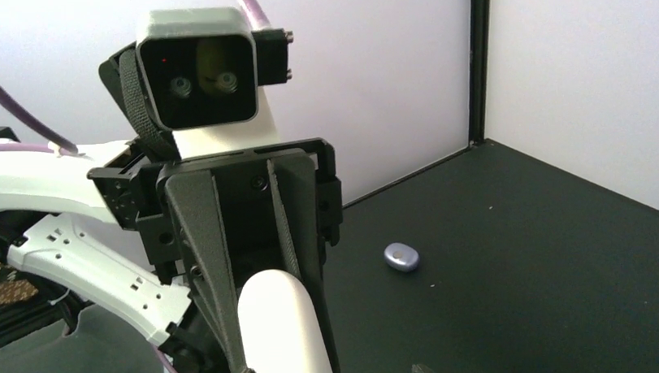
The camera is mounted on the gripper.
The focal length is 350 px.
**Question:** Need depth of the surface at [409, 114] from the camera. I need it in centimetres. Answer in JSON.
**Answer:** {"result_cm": 85.1}

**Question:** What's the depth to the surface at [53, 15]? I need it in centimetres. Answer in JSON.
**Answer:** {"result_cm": 49.1}

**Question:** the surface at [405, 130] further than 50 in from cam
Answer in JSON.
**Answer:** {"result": false}

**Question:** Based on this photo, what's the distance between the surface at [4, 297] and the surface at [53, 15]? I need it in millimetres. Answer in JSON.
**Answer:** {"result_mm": 652}

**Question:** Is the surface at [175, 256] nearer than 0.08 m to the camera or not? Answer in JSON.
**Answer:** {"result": false}

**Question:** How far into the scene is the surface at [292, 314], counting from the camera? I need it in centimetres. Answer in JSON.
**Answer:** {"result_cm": 11.0}

